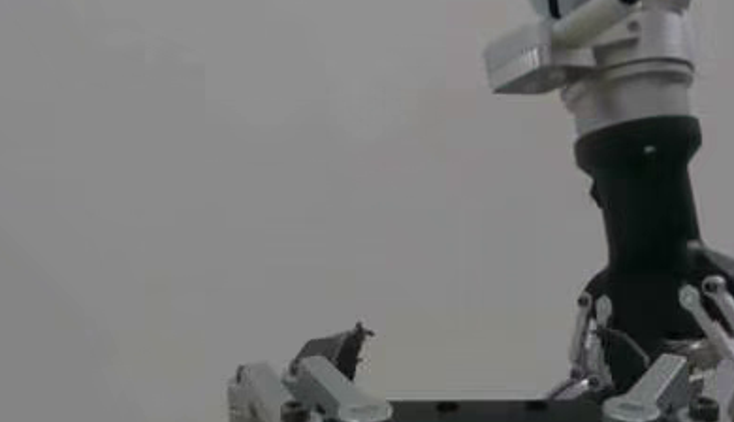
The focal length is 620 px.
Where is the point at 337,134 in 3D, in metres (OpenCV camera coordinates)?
(-0.029, -0.082, 0.674)

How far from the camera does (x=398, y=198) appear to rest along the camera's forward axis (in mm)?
664

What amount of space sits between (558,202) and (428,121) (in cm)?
16.8

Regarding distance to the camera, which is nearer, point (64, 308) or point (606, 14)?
point (606, 14)

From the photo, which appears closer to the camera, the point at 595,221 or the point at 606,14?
the point at 606,14

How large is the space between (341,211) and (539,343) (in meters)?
0.251

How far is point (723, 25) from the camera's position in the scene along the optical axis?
2.266 feet

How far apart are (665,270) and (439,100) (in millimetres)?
416

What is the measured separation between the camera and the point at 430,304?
2.129ft

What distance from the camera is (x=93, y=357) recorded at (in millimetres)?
656

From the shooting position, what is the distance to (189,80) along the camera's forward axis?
2.240ft

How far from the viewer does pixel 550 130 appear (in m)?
0.671

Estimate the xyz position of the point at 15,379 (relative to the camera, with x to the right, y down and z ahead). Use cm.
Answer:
(-33.9, 16.4, 65.5)

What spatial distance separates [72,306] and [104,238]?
73mm

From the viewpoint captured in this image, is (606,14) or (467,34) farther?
(467,34)

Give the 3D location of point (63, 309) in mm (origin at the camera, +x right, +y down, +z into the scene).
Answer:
(-299, 98, 661)

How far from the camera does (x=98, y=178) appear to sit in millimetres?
673

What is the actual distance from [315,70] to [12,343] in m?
0.406

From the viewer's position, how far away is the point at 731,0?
0.697 metres

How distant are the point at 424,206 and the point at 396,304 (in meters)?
0.107

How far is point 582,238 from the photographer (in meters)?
0.653
